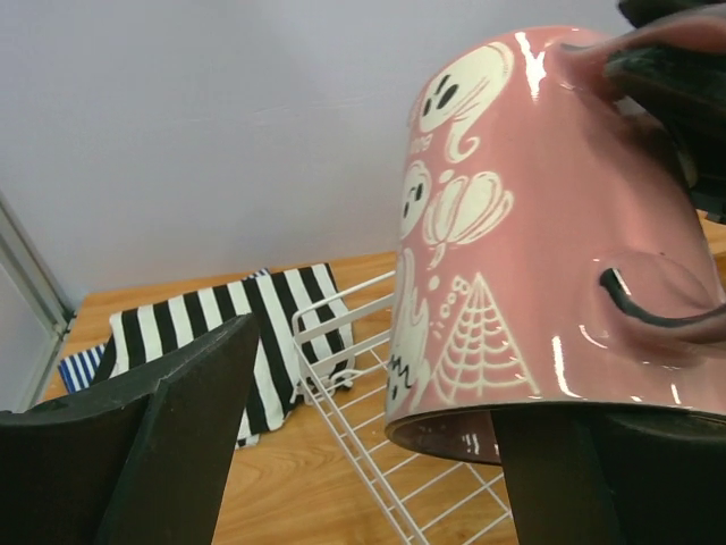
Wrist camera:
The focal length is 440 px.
The distance from the camera to the point at (150, 369) is 9.6 cm.
The estimated distance from the point at (568, 273) to the point at (264, 178) is 55.1 cm.
The distance between the lens and the point at (608, 508) is 7.0 cm.
Comparing the point at (344, 187) and the point at (568, 273), the smaller distance from the camera belongs to the point at (568, 273).
In the depth comparison of the point at (73, 424) and the point at (442, 44), the closer one is the point at (73, 424).
distance from the point at (150, 369) to the point at (344, 187) is roughly 54.8 cm
